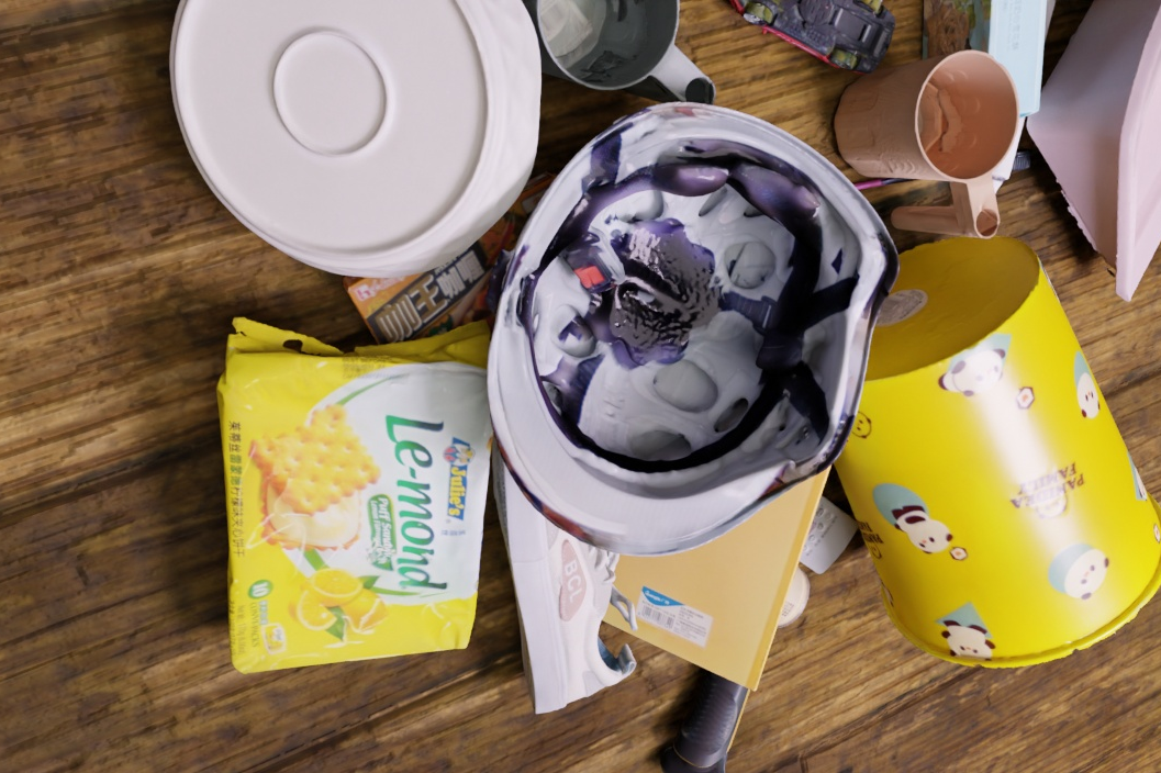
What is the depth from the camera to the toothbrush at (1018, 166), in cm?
78.8
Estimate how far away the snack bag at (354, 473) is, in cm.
64.1
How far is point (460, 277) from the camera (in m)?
0.643
